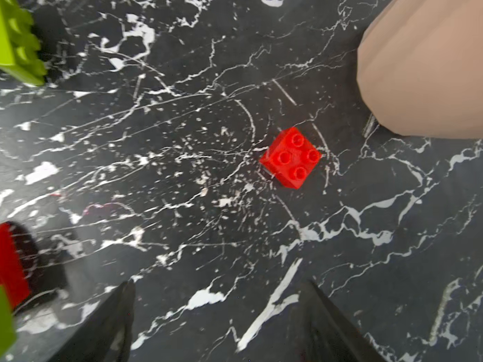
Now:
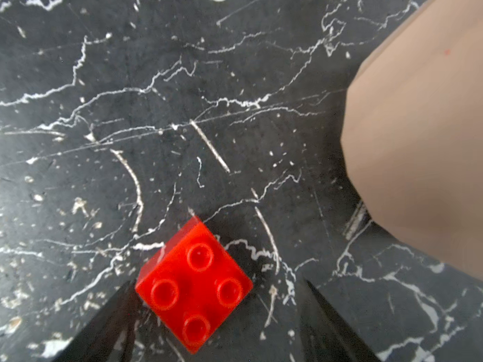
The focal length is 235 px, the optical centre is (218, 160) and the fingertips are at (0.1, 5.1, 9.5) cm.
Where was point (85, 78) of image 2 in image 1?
[216, 62]
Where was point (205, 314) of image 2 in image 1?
[303, 166]
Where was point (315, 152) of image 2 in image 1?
[341, 89]
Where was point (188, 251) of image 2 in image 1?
[292, 138]
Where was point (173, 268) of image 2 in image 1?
[286, 146]
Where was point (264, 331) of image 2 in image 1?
[325, 189]
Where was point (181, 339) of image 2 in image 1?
[294, 179]
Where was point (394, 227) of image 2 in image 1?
[393, 122]
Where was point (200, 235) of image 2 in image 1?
[294, 132]
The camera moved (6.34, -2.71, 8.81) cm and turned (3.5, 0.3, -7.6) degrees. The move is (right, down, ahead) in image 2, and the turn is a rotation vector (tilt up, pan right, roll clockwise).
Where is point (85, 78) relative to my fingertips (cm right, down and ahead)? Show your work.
Same point in image 1: (216, 62)
Lens distortion: small
Without the rotation = (216, 62) rotated by (-3.5, -0.3, 7.6) degrees = (227, 79)
Disparity in x = 227 − 85 = 142 px
Pixels from centre = 227 − 218 = 9 px
Depth = (focal length × move right − pixels from centre × move ahead) / disparity = (235 × 6.34 − 9 × 8.81) / 142 = (1489.9 − 79.29) / 142 = 1410.61 / 142 = 9.9 cm
Right of the camera ≈ -5.6 cm
Down from the camera ≈ -3.3 cm
Offset = (right, down, depth) − fingertips = (-5.6, -3.3, 9.9) − (0.1, 5.1, 9.5) = (-5.7, -8.4, 0.4) cm
Between the fingers? no
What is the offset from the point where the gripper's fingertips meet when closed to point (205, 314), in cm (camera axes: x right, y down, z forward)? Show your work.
Same point in image 1: (303, 166)
Lens distortion: small, but non-square pixels can throw off triangulation
Estimated depth ≈ 8.4 cm
Right of the camera ≈ -0.4 cm
Down from the camera ≈ 5.2 cm
Offset = (right, down, depth) − fingertips = (-0.4, 5.2, 8.4) − (0.1, 5.1, 9.5) = (-0.5, 0.1, -1.1) cm
Between the fingers? yes
